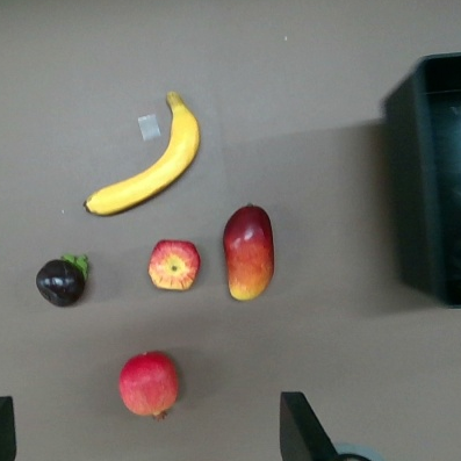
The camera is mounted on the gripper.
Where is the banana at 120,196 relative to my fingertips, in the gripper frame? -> 6.5 cm left, 7.3 cm up and 41.4 cm forward
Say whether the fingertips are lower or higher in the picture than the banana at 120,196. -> Lower
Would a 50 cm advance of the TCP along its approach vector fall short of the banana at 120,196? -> No
